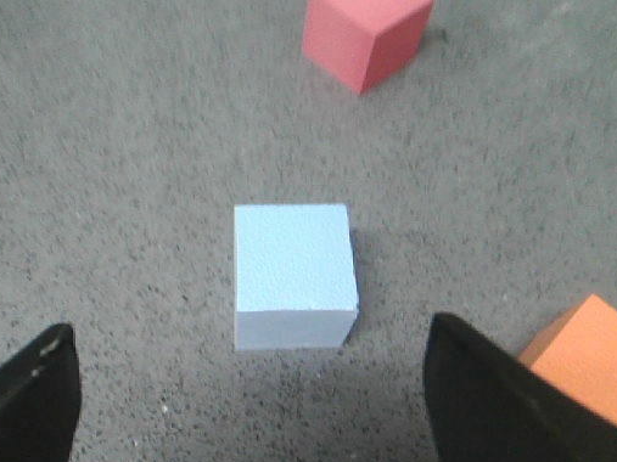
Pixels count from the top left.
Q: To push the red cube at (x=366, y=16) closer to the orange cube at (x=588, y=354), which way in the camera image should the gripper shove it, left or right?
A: right
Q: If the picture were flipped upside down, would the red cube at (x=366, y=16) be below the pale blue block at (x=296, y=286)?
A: yes
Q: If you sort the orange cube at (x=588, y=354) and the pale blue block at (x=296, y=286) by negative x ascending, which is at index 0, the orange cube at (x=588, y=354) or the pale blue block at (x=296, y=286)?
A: the orange cube
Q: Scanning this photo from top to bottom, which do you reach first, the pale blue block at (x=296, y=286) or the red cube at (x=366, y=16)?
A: the red cube
